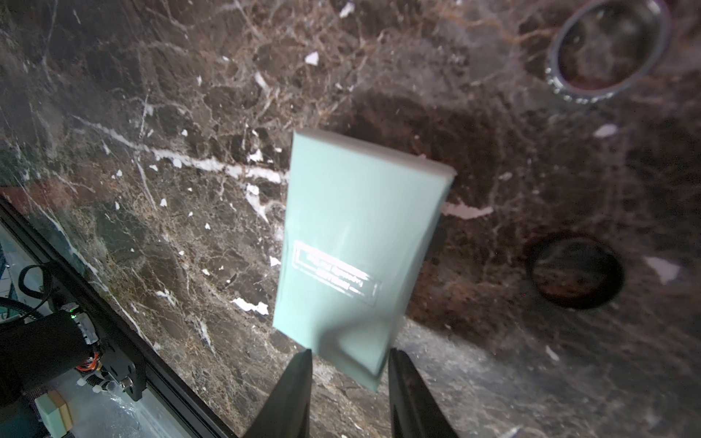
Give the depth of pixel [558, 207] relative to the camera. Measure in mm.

76

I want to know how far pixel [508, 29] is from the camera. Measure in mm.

72

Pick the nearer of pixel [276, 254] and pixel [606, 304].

pixel [606, 304]

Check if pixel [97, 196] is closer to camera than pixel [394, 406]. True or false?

false

